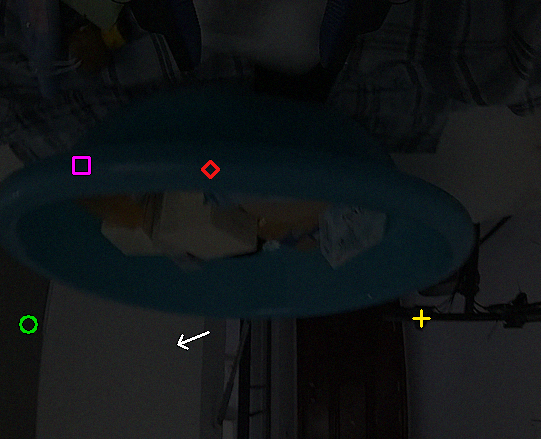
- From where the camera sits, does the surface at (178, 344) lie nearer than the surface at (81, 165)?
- no
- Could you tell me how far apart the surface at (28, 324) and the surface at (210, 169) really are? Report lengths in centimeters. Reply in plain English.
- It comes to 190.1 cm.
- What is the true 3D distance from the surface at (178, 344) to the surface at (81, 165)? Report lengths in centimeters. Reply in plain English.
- approx 149.8 cm
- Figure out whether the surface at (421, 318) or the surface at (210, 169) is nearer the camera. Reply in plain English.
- the surface at (210, 169)
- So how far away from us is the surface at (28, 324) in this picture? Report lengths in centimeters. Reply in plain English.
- 146.0 cm or so.
